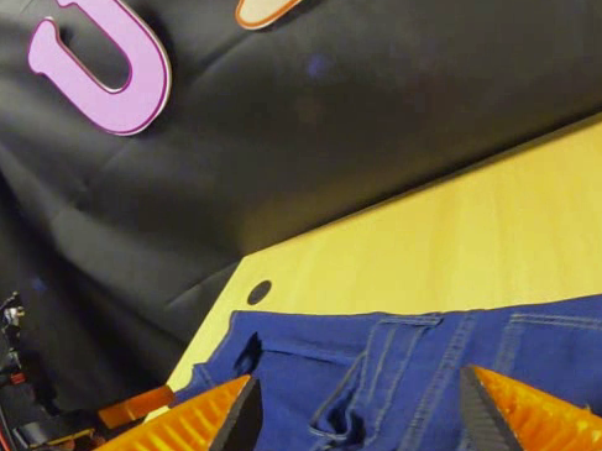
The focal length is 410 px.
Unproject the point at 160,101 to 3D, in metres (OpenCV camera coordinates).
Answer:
(-0.235, -0.222, 0.595)

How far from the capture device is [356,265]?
491mm

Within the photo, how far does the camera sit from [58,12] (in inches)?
20.44

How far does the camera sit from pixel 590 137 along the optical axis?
38.5 cm

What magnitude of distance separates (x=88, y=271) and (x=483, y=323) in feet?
3.340

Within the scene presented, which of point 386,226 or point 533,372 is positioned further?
point 386,226

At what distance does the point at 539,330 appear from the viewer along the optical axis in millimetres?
234

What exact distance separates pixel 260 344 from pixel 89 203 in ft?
1.963

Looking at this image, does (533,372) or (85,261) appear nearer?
(533,372)

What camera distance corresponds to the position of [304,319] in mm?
427

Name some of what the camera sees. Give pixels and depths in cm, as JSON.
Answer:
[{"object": "folded waist", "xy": [368, 399], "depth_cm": 28.2}]

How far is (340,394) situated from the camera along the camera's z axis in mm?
304

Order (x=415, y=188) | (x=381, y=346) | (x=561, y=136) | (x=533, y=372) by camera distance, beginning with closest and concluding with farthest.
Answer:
(x=533, y=372) → (x=381, y=346) → (x=561, y=136) → (x=415, y=188)

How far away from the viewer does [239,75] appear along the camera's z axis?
532 mm

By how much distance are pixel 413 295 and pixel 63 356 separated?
0.873m

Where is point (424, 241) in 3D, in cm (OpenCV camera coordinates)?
(14.0, 2.2, 44.0)

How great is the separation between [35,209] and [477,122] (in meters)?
1.054

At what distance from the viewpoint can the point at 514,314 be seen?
25.8cm
